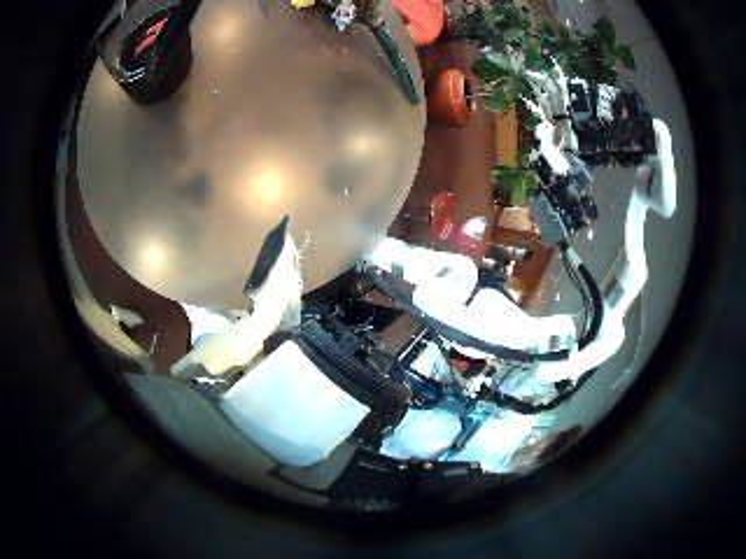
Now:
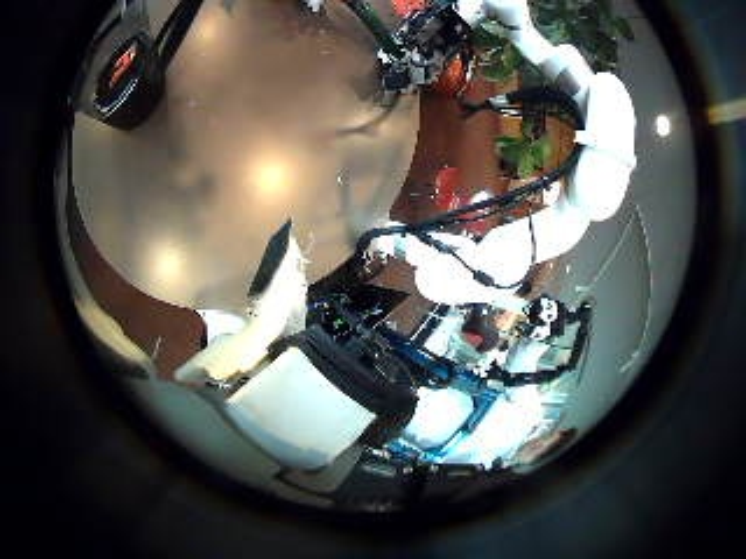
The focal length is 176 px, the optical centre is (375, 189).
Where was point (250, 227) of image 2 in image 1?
[254, 225]
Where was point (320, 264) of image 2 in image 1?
[316, 273]
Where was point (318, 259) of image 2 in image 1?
[314, 267]
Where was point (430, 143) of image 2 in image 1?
[429, 165]
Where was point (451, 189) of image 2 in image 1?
[445, 214]
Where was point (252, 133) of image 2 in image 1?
[268, 134]
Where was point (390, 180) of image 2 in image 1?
[390, 198]
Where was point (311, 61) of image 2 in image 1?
[330, 74]
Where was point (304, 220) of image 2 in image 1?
[304, 221]
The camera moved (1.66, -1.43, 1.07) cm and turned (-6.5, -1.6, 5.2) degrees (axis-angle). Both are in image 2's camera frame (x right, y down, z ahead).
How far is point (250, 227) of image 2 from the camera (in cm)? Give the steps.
Match in image 1: (254, 225)
Lens distortion: too large to triangulate
Depth by eye ≈ 24.5 cm
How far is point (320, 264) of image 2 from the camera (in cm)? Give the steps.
Match in image 1: (316, 273)
Lens distortion: too large to triangulate
Depth by eye ≈ 34.2 cm
